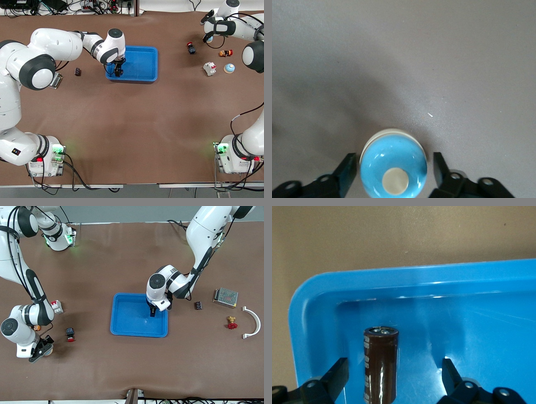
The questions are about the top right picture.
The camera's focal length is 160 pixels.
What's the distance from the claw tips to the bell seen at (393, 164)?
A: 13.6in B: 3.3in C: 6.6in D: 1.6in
D: 1.6in
